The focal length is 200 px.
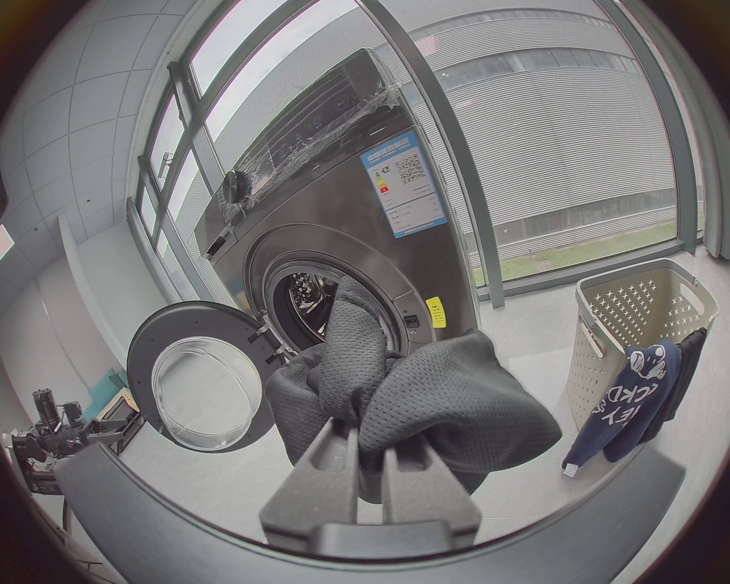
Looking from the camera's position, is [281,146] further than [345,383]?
Yes

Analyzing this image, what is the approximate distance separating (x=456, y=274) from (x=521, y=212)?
885mm

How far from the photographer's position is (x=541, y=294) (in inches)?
30.71

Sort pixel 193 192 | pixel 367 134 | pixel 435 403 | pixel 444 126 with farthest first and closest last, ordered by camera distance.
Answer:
pixel 193 192 > pixel 444 126 > pixel 367 134 > pixel 435 403

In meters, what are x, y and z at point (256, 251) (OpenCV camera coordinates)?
(-0.221, -0.080, 0.365)

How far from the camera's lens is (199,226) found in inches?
15.81

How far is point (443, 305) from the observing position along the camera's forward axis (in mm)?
266

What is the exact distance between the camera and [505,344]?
683 mm

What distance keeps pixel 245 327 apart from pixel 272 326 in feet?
0.239

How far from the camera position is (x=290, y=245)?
32.7 centimetres

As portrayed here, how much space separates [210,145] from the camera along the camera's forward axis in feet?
3.499

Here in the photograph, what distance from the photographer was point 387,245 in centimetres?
25.3

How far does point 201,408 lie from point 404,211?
66.7 centimetres

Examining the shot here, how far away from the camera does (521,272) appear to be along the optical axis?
885mm

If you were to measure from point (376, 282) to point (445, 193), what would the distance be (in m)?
0.159

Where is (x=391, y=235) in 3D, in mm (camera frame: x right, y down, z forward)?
(32, -70, 243)

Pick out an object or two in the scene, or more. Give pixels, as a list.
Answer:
- blue garment (632, 396)

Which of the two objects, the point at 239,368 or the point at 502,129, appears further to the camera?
the point at 502,129
